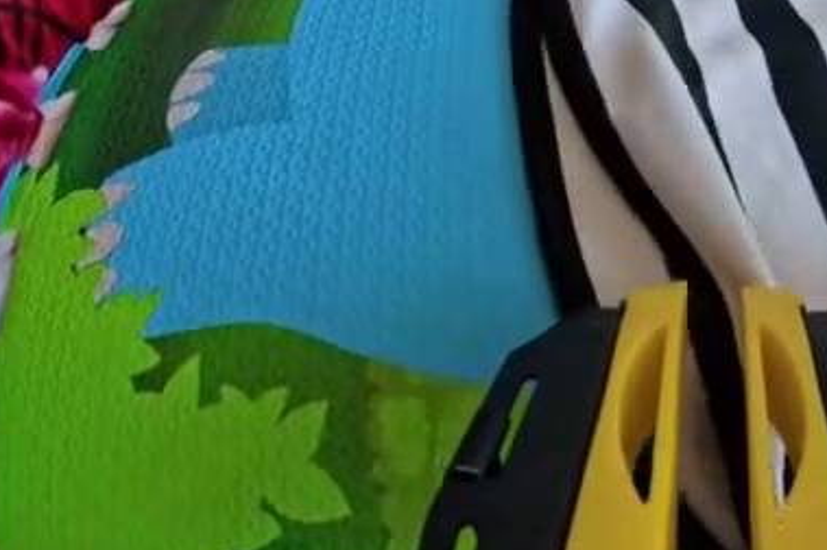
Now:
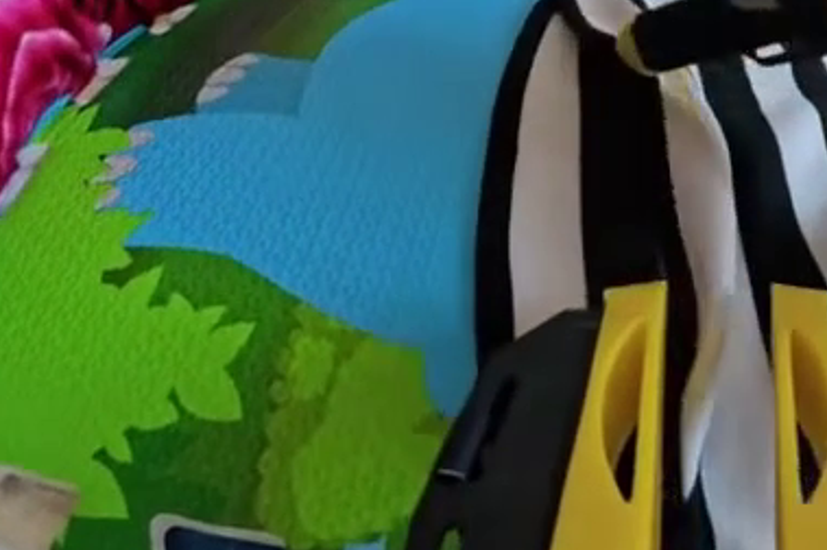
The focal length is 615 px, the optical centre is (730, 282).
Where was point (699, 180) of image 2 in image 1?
[746, 110]
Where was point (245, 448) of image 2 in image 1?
[367, 544]
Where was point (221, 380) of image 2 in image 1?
[313, 475]
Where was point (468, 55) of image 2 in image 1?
out of view
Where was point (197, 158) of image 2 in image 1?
[191, 203]
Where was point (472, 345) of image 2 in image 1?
hidden
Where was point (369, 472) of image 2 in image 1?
hidden
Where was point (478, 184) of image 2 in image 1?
[522, 165]
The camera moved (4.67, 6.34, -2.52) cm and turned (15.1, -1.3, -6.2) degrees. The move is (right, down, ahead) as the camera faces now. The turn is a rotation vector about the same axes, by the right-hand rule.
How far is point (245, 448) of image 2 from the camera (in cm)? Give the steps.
In image 1: (367, 544)
Lens distortion: too large to triangulate
Depth: about 19.1 cm
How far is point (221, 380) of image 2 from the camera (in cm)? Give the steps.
In image 1: (313, 475)
Lens distortion: too large to triangulate
Depth: about 20.2 cm
